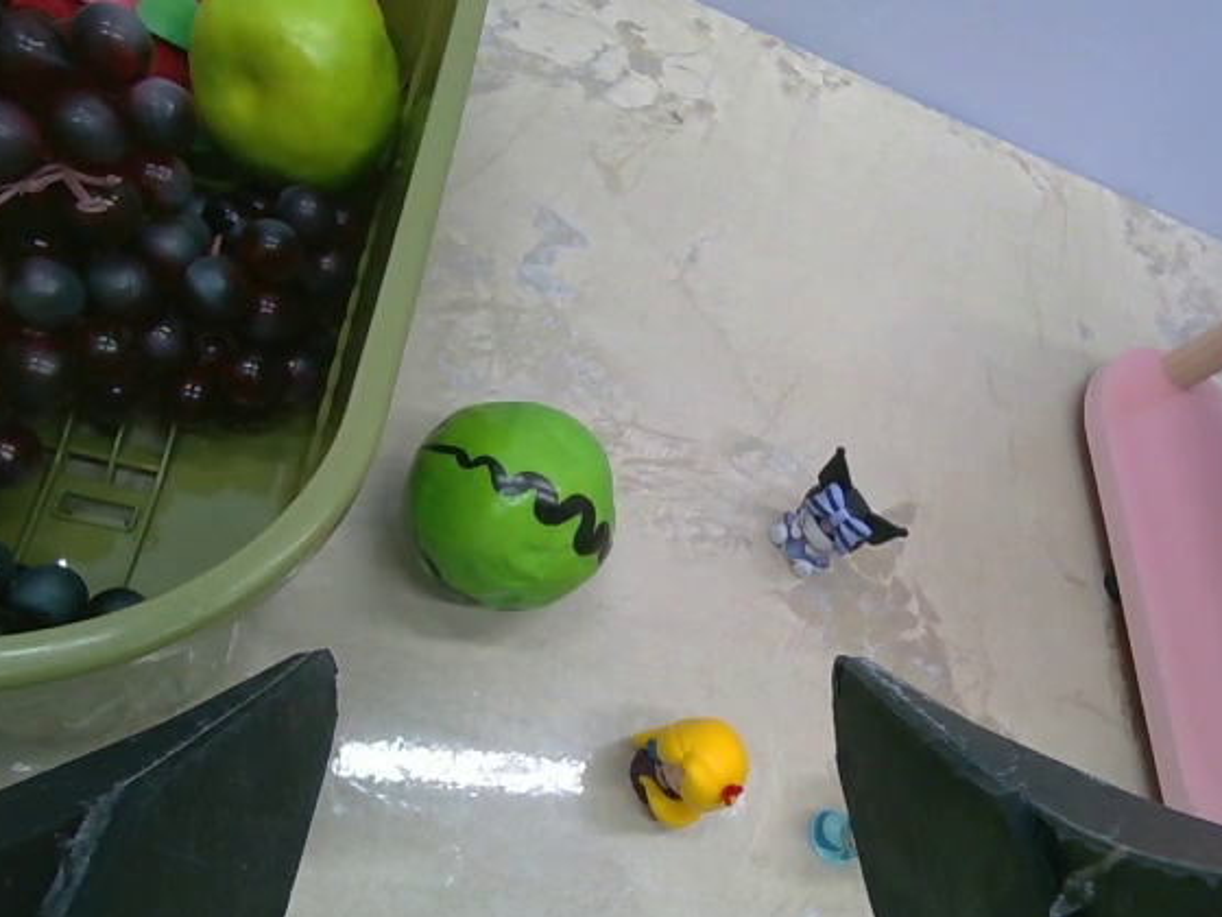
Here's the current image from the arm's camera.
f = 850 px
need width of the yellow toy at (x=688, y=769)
3.4 cm
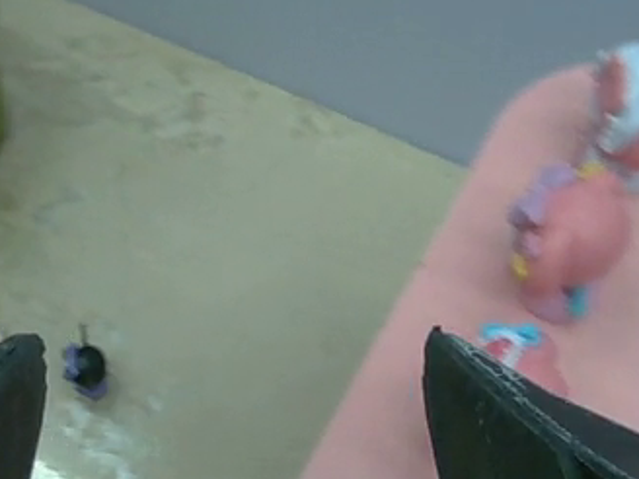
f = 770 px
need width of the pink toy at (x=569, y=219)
4.0 cm
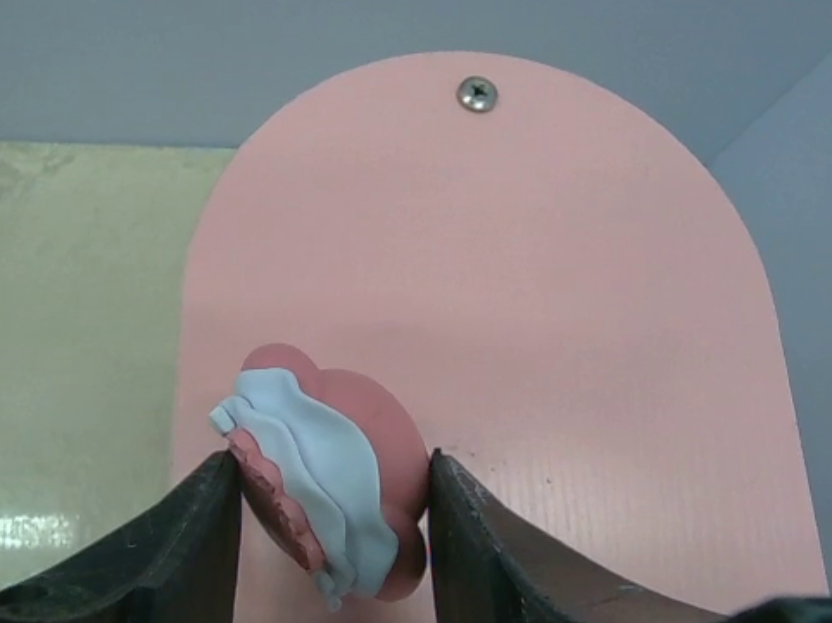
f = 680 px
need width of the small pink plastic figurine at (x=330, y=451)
3.5 cm
